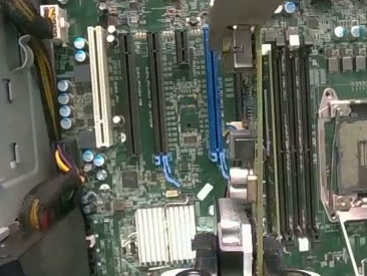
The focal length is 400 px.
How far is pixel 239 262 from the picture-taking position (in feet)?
0.424

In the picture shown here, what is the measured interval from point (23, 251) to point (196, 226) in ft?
0.447

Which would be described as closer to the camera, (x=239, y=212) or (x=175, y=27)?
(x=239, y=212)

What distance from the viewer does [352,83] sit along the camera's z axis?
28.9 cm

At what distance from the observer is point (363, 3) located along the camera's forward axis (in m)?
0.284

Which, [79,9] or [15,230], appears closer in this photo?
[15,230]

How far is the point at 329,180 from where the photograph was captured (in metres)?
0.295

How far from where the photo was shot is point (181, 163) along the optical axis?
0.297 meters

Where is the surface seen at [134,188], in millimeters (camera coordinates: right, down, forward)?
(-36, 38, 302)

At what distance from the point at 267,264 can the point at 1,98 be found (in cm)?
18.2

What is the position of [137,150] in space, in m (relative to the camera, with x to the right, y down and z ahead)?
(-0.033, 0.009, 0.298)

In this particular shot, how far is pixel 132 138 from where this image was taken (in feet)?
0.977

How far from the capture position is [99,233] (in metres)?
0.307

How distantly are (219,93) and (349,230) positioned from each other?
0.148 m

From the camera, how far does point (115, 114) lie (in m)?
0.296

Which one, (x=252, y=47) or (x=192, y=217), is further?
(x=192, y=217)

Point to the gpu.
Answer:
(239, 247)

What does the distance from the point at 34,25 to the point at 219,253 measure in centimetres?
17.4

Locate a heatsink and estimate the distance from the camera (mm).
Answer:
[163, 235], 302 mm
